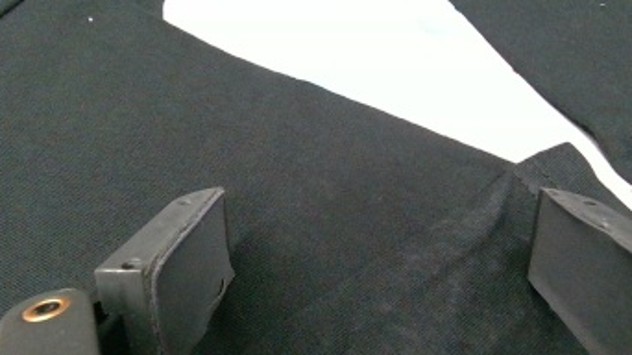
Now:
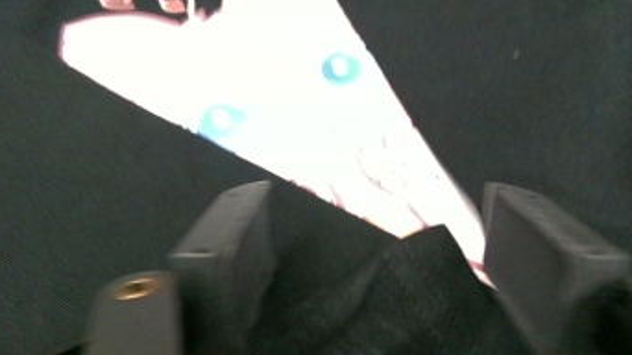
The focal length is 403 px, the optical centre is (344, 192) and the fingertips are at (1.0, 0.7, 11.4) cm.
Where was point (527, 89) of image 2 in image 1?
[619, 34]
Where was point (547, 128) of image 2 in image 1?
out of view
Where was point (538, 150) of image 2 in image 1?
out of view
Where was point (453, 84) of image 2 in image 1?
[546, 33]
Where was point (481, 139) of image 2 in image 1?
[583, 78]
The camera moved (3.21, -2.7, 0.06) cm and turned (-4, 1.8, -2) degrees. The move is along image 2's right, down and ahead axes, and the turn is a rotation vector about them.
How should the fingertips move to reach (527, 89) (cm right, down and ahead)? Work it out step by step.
Same point in image 1: (619, 34)
Lens distortion: small
Corrected for the turn = (619, 34) rotated by (4, -1.8, 2) degrees = (614, 14)
Disparity in x = 614 − 527 = 87 px
Pixels from centre = 614 − 344 = 270 px
Depth = (focal length × move right − pixels from centre × move ahead) ÷ disparity = (403 × 3.21 − 270 × 0.06) ÷ 87 = (1293.63 − 16.2) ÷ 87 = 1277.43 ÷ 87 = 14.7 cm
Right of the camera = (x − centre x) × depth ÷ focal length = (527 − 344) × 14.7 ÷ 403 = 6.7 cm
Down from the camera = (y − centre y) × depth ÷ focal length = (89 − 192) × 14.7 ÷ 403 = -3.8 cm
From the fingertips = (right, down, depth) − fingertips = (6.7, -3.8, 14.7) − (1.0, 0.7, 11.4) = (5.7, -4.5, 3.3) cm
Would closing now pinch that exact spot? no
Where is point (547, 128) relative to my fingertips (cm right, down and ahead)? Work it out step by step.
Same point in image 1: out of view, so can't triangulate
Depth by eye ≈ 13.5 cm
Right of the camera = (x − centre x) × depth ÷ focal length = (547 − 344) × 13.5 ÷ 403 = 6.8 cm
Down from the camera = (y − centre y) × depth ÷ focal length = (128 − 192) × 13.5 ÷ 403 = -2.1 cm
From the fingertips = (right, down, depth) − fingertips = (6.8, -2.1, 13.5) − (1.0, 0.7, 11.4) = (5.8, -2.8, 2.1) cm
Would closing now pinch that exact spot? no
